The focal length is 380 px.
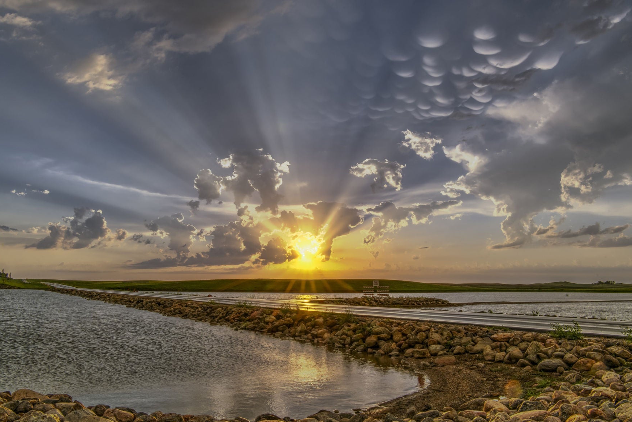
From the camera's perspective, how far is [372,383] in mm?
13766

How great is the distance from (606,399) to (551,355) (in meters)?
6.52

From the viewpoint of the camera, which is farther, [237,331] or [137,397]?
[237,331]

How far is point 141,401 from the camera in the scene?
11353 millimetres

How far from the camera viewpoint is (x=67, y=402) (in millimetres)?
9323

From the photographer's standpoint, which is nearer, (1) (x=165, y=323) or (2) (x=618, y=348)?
(2) (x=618, y=348)

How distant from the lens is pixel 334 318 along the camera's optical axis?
2728cm

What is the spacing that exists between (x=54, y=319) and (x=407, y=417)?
37.1 meters

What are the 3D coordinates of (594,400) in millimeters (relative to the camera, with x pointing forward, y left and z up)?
(8387, -5859, -4002)

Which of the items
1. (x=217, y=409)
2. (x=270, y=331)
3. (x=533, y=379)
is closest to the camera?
(x=217, y=409)

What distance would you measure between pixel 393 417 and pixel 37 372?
46.7 ft

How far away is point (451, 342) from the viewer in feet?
60.6

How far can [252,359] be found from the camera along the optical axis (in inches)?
709

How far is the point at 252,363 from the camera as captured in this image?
17.0 meters

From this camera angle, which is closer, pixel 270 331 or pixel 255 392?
pixel 255 392

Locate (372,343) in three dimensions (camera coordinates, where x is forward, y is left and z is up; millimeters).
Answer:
(20370, -2932, -7001)

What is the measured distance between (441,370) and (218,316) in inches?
1022

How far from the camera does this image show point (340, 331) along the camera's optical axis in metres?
23.7

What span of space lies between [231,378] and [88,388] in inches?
190

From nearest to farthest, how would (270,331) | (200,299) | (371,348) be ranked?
(371,348) < (270,331) < (200,299)

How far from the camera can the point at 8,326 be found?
28.5 meters

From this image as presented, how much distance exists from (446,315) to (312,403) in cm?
2322

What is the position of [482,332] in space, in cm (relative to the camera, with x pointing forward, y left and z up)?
(1924, -816, -600)
